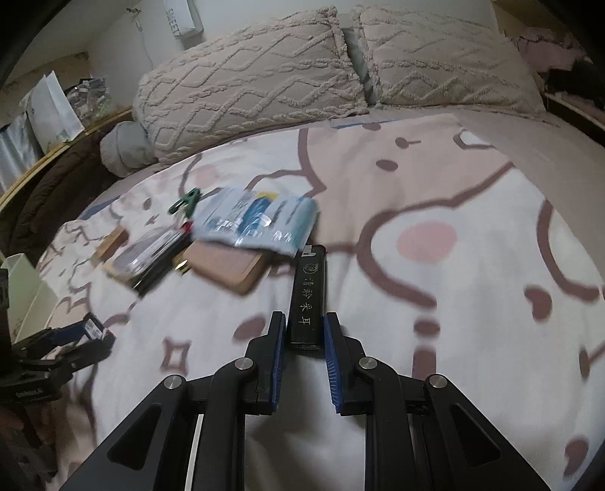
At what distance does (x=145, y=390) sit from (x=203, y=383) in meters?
0.081

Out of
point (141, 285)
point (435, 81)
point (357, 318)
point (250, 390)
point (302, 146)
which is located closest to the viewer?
point (250, 390)

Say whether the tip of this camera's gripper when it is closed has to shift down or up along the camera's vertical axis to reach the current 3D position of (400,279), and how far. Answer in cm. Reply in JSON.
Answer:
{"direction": "up", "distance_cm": 2.5}

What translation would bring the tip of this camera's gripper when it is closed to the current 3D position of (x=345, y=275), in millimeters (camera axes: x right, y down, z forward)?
(24, -27, 12)

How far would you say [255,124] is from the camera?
53.6cm

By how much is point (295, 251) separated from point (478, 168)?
0.191 m

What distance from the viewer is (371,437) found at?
49 millimetres

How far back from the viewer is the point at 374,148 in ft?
0.817

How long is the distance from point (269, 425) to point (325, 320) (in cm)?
5.9

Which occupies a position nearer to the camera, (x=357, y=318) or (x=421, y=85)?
(x=357, y=318)

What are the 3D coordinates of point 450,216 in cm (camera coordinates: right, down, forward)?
(10.9, -3.2, 14.8)

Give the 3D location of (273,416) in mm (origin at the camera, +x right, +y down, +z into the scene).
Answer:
(-14, 72, 89)

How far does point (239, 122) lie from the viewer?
53.0 cm

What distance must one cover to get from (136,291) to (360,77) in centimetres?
68.8

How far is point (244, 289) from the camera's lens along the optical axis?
0.151 m

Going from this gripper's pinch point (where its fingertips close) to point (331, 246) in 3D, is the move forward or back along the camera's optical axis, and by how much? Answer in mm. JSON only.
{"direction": "forward", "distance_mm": 36}

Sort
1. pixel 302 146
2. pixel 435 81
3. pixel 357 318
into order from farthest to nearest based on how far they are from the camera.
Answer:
pixel 435 81, pixel 302 146, pixel 357 318

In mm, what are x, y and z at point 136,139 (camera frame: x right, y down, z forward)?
(-608, -436, 596)

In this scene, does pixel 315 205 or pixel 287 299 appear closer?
pixel 287 299

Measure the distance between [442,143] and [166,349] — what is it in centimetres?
33.8

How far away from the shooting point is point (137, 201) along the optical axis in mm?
331

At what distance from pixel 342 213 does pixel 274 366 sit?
0.144m

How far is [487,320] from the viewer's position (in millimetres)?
90

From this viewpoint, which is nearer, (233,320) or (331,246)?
(233,320)

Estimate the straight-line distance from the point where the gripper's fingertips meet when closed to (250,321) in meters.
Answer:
0.032

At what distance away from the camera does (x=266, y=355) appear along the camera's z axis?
0.276 ft

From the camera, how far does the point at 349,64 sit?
1.482 ft
